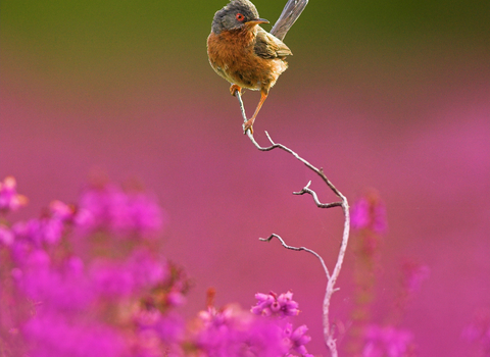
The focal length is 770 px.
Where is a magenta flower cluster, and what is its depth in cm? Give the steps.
Pixel: (276, 305)
Edge pixels: (253, 306), (297, 305)
Span in the image = √((297 − 253)² + (306 − 305)²) = 44 px
Actual span ≈ 2.5 cm
Distance from the camera = focal length × actual span ÷ span in the image = 770 × 2.5 ÷ 44 = 43.8 cm
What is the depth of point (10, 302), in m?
0.41
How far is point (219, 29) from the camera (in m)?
0.67
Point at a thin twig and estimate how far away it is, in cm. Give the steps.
Pixel: (298, 249)
Edge pixels: (259, 238), (329, 272)
Span in the image = √((329 − 259)² + (272 − 238)²) = 78 px
Actual span ≈ 4.4 cm
Distance from the camera = focal length × actual span ÷ span in the image = 770 × 4.4 ÷ 78 = 43.4 cm
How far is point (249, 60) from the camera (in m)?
0.66
